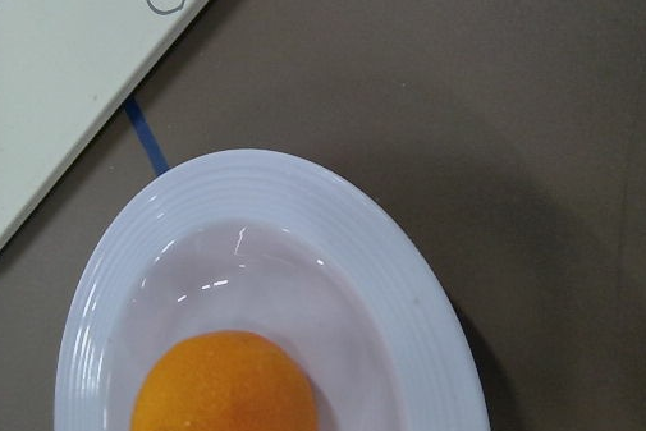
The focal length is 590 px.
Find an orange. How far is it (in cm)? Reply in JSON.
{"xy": [224, 404], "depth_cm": 20.7}
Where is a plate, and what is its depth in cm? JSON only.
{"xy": [255, 241], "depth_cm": 23.8}
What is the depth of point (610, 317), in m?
0.18
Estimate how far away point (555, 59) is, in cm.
20.0
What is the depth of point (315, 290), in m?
0.22
